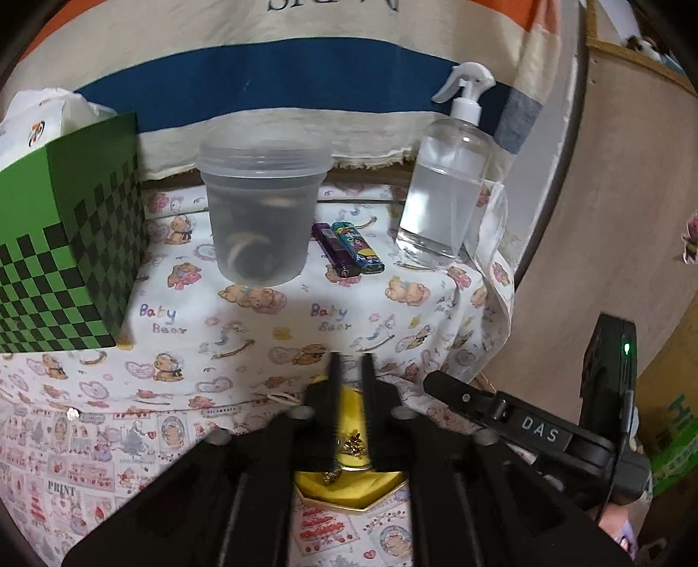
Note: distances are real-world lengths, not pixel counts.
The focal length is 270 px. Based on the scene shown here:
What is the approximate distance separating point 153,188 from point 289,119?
0.462 feet

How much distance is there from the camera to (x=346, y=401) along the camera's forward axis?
23.8 centimetres

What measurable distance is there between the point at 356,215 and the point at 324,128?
0.113 m

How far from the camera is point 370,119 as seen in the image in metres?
0.188

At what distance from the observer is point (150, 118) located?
138mm

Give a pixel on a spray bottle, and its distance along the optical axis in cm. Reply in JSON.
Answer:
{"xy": [449, 188], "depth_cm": 23.6}

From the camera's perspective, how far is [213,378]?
209mm

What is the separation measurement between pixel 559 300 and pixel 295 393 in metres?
0.321

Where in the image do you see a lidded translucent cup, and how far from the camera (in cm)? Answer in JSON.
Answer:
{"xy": [262, 214], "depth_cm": 16.1}

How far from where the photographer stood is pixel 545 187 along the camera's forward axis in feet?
0.769

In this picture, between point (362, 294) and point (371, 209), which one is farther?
point (371, 209)

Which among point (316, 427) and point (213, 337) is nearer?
point (316, 427)

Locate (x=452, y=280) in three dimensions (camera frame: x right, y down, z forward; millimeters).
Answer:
(105, -11, 253)

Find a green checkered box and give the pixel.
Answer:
[66, 244]

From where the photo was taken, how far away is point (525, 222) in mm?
272

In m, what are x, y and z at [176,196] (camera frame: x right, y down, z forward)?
(-0.160, -0.089, 0.203)

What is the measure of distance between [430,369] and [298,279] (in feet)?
0.667

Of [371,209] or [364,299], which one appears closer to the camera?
[364,299]

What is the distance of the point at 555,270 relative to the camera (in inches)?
9.58

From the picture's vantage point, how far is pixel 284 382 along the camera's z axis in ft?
0.831
